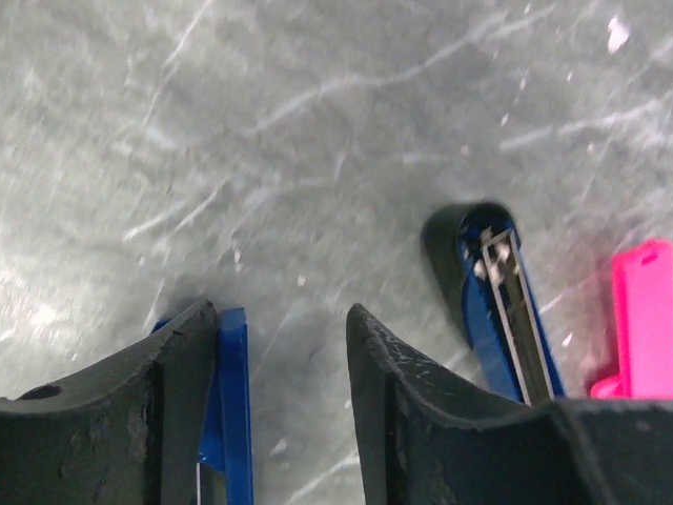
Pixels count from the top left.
the spot at (654, 286) range from camera (inches) = 8
the spot at (659, 278) range from camera (inches) = 8
the spot at (475, 285) range from camera (inches) = 7
the spot at (332, 279) range from camera (inches) = 7
the spot at (103, 167) range from camera (inches) = 6
the spot at (385, 402) range from camera (inches) = 4
